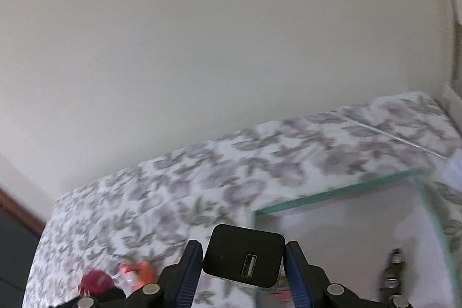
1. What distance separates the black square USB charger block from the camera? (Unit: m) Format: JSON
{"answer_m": 0.119}
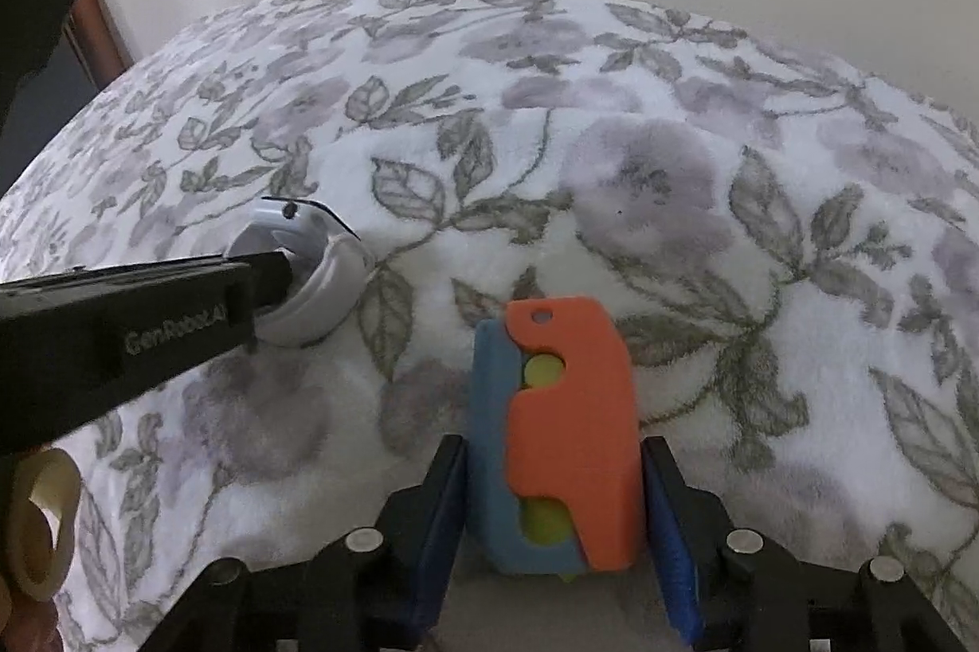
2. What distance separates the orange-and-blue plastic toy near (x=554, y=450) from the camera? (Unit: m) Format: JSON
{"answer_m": 0.107}
